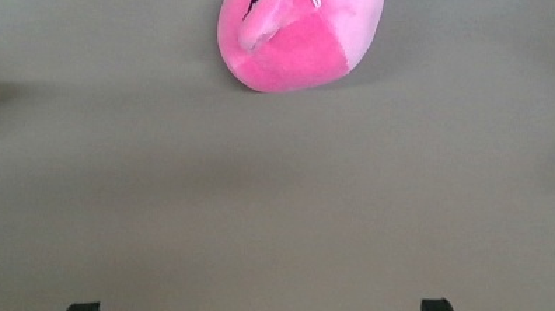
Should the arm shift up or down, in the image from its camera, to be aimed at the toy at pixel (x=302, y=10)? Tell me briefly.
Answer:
Move up in the image.
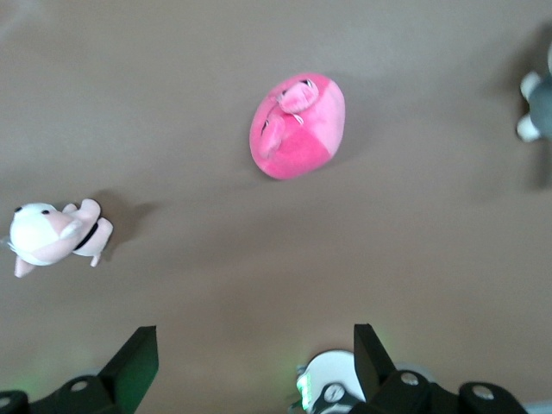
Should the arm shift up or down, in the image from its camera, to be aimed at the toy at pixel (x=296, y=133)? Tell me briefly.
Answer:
Move up in the image.
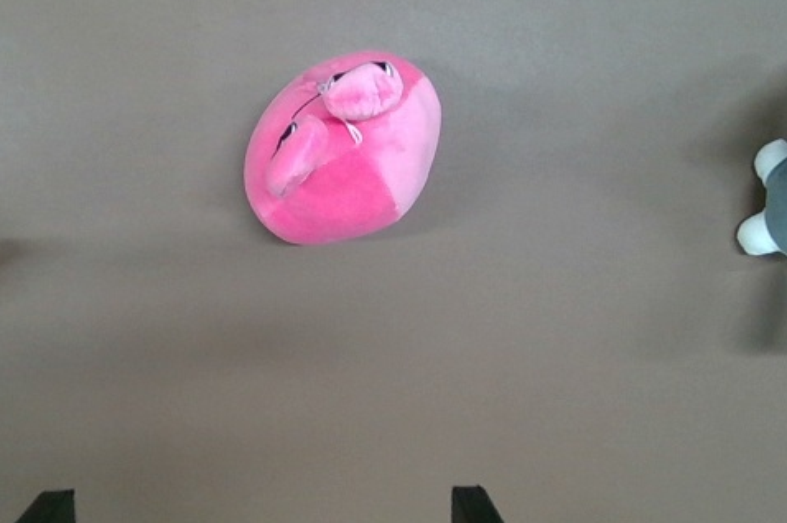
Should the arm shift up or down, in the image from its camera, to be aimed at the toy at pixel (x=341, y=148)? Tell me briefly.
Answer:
Move up in the image.
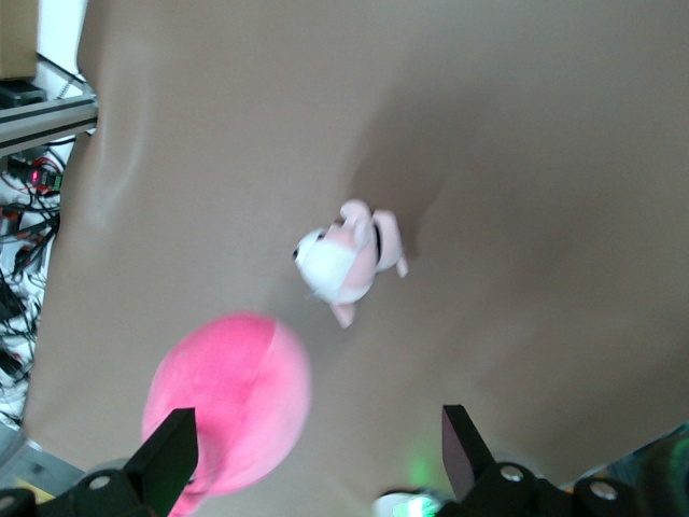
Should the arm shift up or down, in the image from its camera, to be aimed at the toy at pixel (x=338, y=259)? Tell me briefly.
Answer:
Move up in the image.
